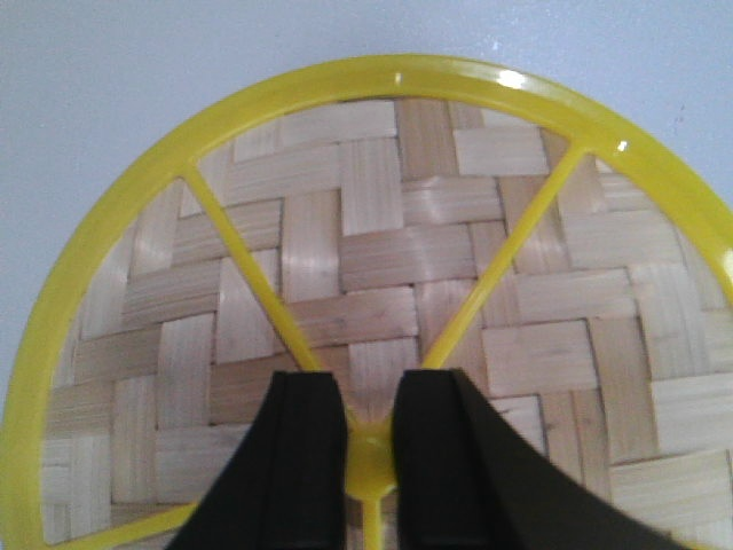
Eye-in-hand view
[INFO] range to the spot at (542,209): 146 millimeters
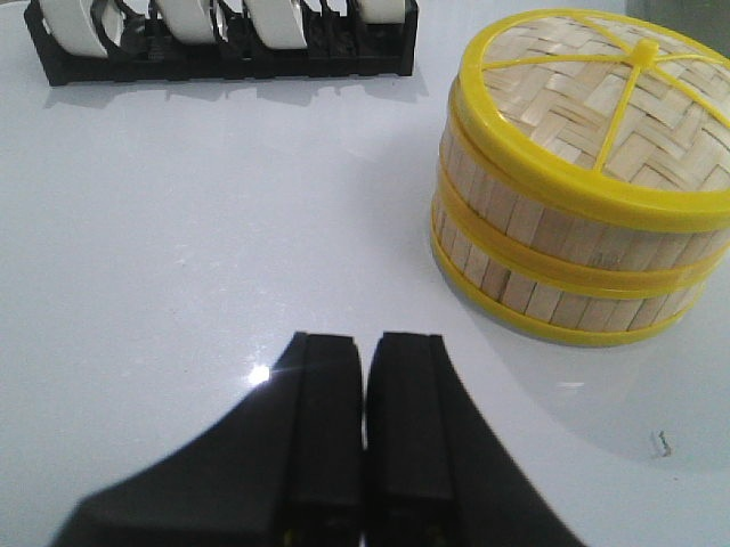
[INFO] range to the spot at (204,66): 619 millimeters
